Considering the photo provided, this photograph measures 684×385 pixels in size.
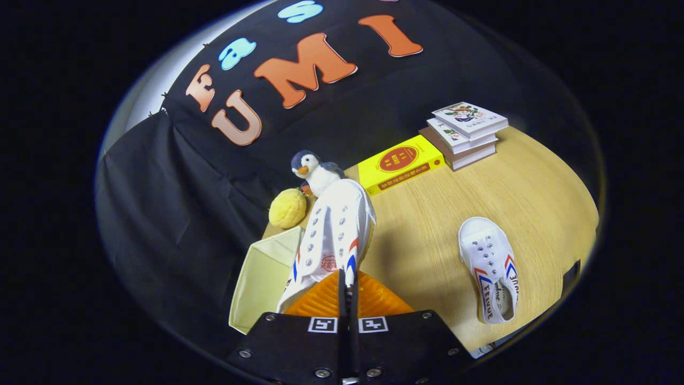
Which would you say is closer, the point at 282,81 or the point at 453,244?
the point at 453,244

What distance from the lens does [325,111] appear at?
26.18 inches

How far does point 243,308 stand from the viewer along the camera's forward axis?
0.25 m

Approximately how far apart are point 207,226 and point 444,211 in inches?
46.16

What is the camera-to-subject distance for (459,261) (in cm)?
25.8

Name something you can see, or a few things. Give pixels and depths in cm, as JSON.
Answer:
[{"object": "light wood-grain counter", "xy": [480, 197], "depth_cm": 31.6}, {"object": "small yellow fuzzy ball", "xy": [288, 209], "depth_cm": 60.5}, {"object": "plush penguin", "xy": [315, 171], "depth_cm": 58.5}, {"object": "flat yellow book", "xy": [401, 163], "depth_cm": 51.1}]

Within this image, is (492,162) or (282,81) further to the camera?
(282,81)

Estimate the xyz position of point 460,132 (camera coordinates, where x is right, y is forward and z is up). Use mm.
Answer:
(325, 397, 221)

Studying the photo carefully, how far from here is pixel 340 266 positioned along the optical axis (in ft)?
0.44

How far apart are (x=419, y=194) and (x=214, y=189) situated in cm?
114.2

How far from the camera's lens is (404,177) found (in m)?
0.49

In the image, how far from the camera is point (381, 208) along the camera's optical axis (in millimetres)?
475

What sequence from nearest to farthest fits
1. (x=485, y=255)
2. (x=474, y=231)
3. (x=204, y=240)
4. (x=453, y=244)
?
(x=485, y=255)
(x=474, y=231)
(x=453, y=244)
(x=204, y=240)

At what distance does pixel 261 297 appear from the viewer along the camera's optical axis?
311 mm

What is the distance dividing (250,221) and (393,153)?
3.104 ft

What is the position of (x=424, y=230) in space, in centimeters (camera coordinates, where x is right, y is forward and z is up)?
(16.6, 35.4, -7.6)

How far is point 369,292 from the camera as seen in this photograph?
101 millimetres

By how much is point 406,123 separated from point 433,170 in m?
0.35
